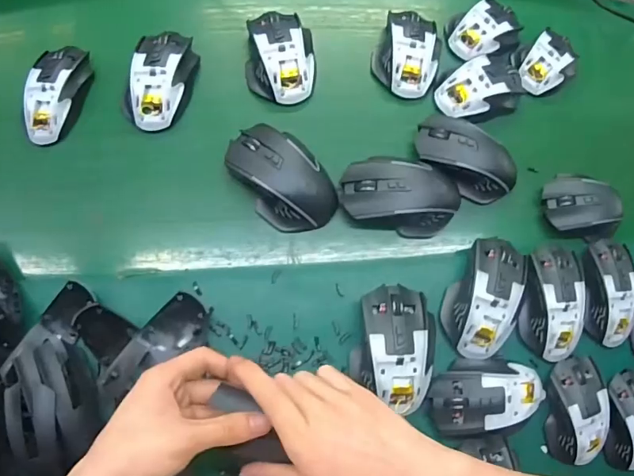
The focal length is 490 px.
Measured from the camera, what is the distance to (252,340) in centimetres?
42.8

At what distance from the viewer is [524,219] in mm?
485

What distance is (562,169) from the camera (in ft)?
1.71

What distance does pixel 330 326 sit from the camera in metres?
0.44

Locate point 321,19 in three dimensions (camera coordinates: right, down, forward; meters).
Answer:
(0.002, -0.257, 0.538)

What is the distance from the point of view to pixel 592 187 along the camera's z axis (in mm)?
476

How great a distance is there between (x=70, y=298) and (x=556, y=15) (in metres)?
0.70

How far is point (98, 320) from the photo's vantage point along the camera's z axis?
0.38m

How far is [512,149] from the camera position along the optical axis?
0.52 meters

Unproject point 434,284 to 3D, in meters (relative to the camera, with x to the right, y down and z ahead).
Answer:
(0.114, 0.045, 0.465)

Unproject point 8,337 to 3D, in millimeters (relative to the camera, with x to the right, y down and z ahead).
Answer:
(-281, 92, 370)

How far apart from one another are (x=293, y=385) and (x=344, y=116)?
0.30 meters

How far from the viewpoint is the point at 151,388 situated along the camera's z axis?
0.30 metres

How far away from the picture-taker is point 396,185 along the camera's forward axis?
0.45 m
